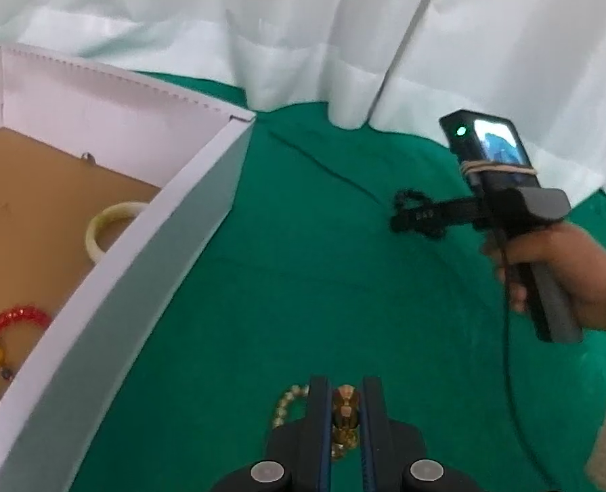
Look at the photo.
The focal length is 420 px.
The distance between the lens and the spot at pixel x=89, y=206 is 33.2 cm.
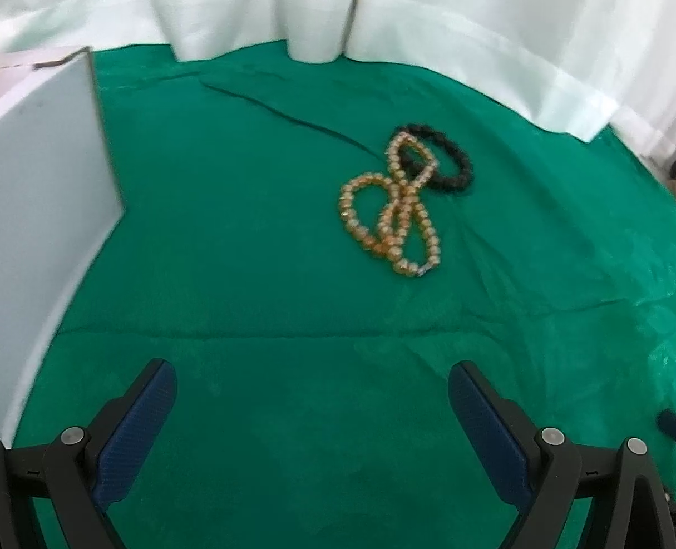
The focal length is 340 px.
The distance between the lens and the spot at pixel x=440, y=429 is 13.7 cm.
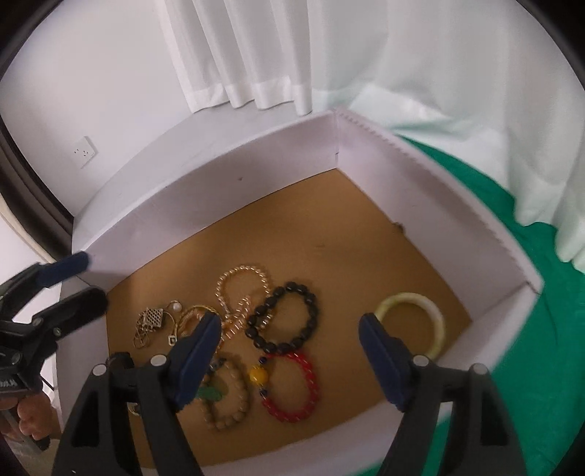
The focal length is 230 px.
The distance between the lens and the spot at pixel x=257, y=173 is 27.3 cm.
